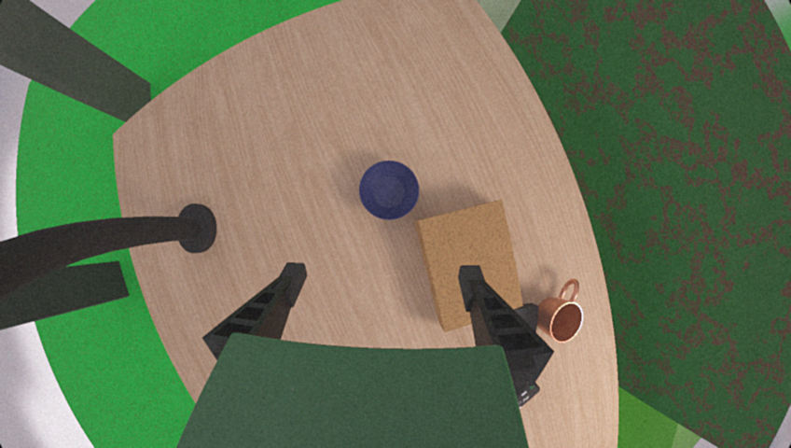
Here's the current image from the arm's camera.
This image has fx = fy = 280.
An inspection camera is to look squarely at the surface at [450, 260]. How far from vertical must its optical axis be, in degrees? 0 degrees
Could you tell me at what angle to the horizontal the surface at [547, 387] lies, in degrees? 0 degrees
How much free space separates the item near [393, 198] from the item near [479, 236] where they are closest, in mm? 17 mm
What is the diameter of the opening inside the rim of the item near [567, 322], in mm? 71 mm
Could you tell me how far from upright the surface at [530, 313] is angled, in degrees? 90 degrees
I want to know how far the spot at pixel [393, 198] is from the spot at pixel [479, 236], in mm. 147 mm
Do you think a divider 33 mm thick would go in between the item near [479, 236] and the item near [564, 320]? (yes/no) Yes
